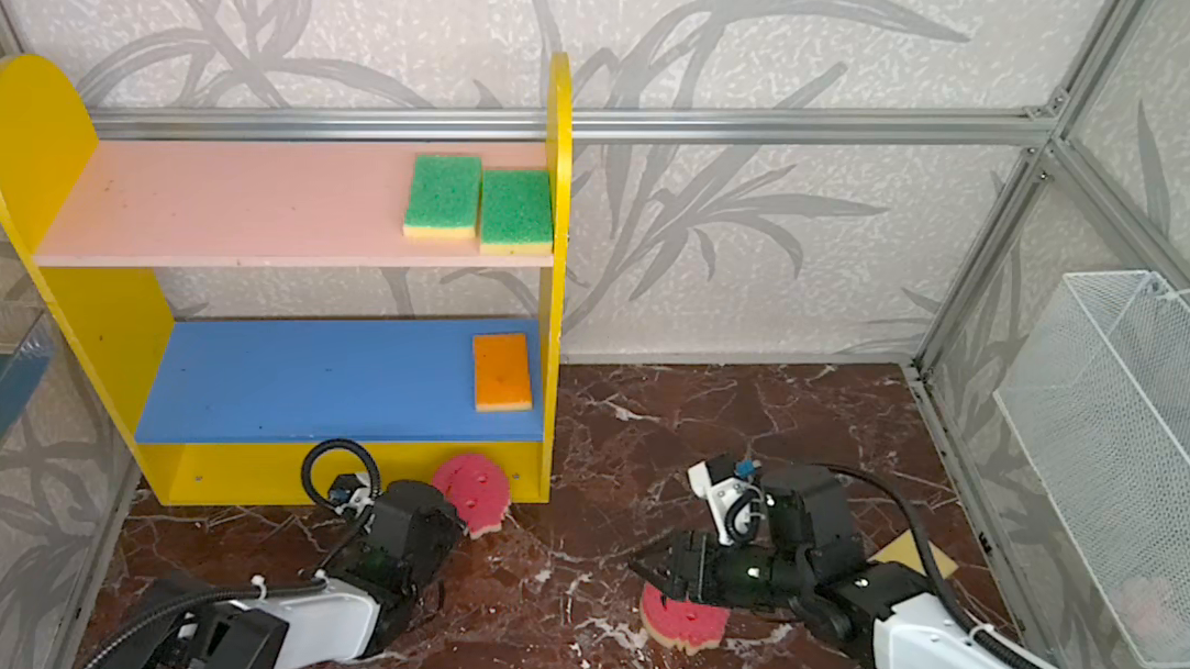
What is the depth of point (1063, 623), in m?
0.994
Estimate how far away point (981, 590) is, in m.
0.993
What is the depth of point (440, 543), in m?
0.877
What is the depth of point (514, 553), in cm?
102.9
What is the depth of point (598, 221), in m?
1.100
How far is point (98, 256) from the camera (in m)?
0.758
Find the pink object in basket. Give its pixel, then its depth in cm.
(1150, 613), 74.2 cm
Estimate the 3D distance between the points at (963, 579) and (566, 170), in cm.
72.2
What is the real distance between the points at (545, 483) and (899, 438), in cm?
52.1
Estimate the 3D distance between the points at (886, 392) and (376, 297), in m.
0.775
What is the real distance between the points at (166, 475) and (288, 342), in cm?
23.9
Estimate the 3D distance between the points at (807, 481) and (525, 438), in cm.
36.6
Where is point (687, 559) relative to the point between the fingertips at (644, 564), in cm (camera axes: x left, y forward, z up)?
-2.6, -8.5, 1.8
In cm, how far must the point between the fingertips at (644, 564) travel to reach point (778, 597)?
16.1
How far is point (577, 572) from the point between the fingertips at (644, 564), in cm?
18.2
